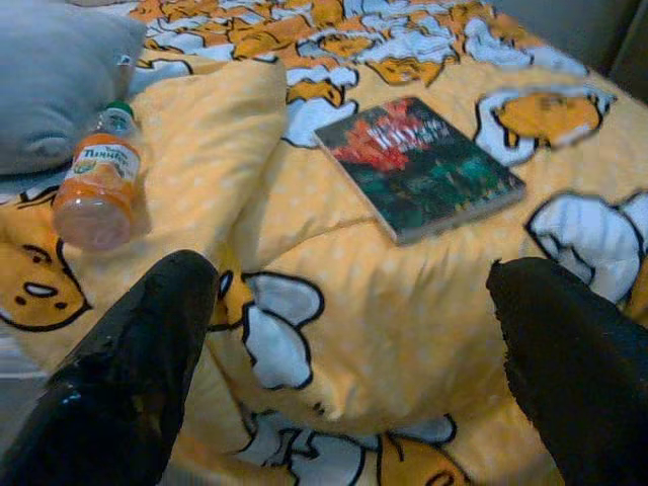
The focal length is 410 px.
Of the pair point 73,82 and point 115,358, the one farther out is point 73,82.
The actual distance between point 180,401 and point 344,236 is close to 0.31 m.
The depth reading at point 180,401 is 0.08 m.
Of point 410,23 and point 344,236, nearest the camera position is point 344,236.
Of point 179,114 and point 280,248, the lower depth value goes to point 280,248.
